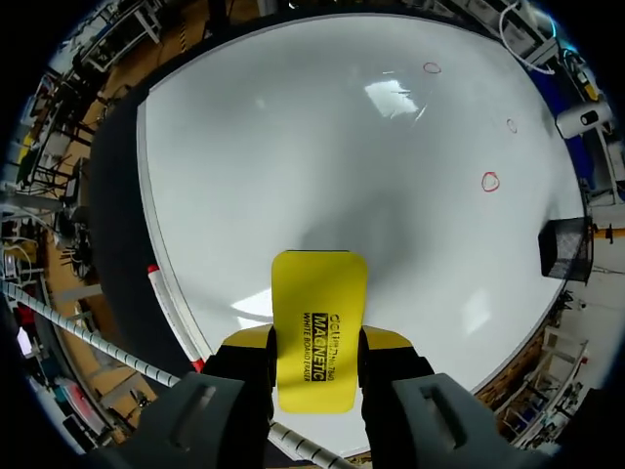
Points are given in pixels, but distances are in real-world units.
The straight-line distance between point 209,277 and point 317,82 is 213 mm.
The distance between the lens and point 256,123 is 163 mm.
From the camera's viewpoint, the closer of point 209,277 and point 360,319 is point 360,319.
Between point 317,82 and point 273,282, the object deeper in the scene is point 317,82.
